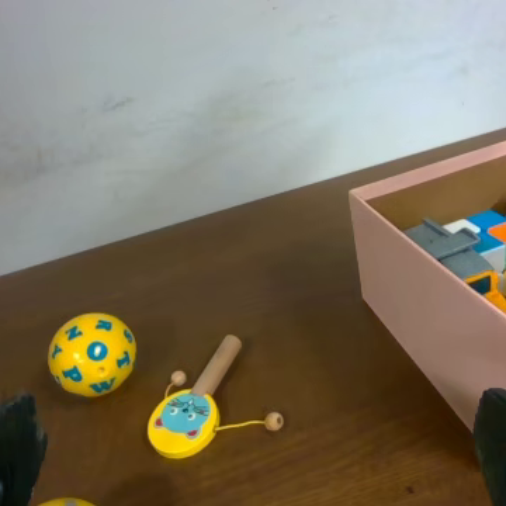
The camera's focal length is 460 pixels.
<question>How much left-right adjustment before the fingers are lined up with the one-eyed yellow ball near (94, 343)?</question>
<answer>Left by 4.8 inches.</answer>
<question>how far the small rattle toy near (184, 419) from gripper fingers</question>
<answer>9.4 inches.</answer>
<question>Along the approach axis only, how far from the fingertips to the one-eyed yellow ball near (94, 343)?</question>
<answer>7.9 inches.</answer>
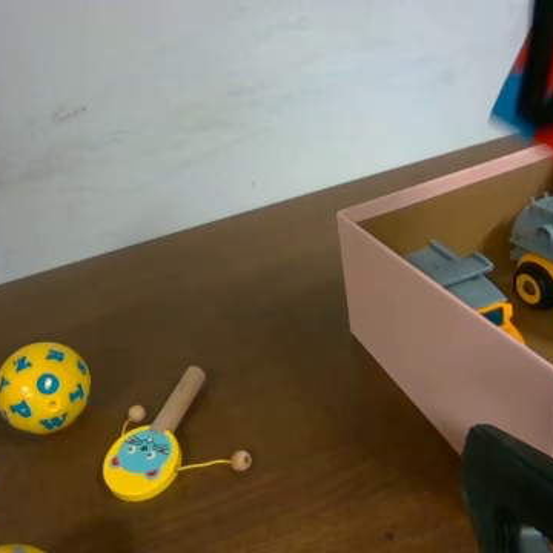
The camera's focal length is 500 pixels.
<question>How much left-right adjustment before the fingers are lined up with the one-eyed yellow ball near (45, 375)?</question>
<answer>Left by 4.8 inches.</answer>
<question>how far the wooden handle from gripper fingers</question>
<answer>10.2 inches.</answer>
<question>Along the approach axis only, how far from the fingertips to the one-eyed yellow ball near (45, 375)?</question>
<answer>7.8 inches.</answer>
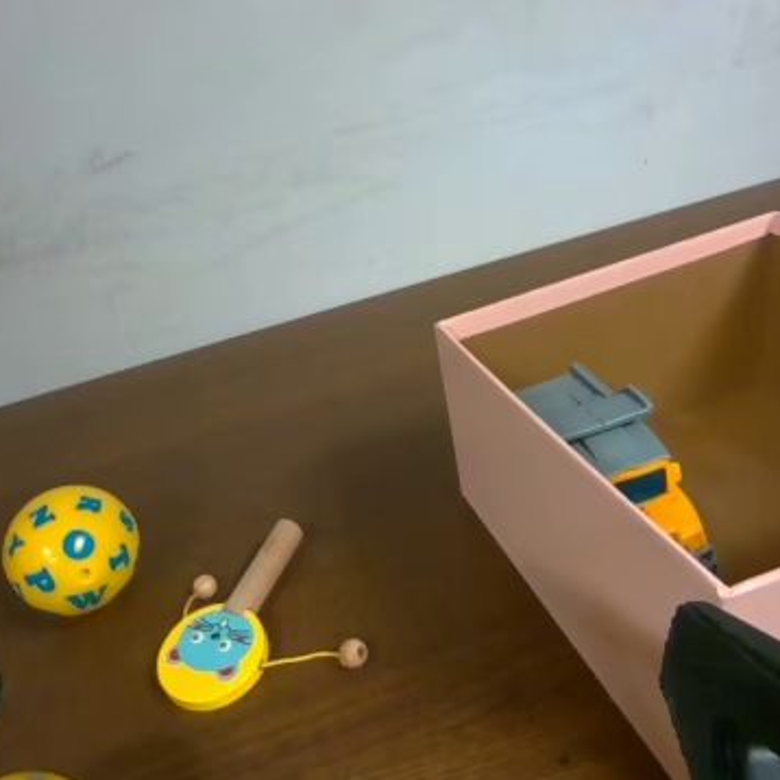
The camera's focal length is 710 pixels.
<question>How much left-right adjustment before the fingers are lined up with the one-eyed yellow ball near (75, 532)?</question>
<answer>Left by 4.8 inches.</answer>
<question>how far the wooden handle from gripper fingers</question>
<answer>10.0 inches.</answer>
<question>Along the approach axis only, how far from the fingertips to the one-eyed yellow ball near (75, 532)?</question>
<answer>7.8 inches.</answer>
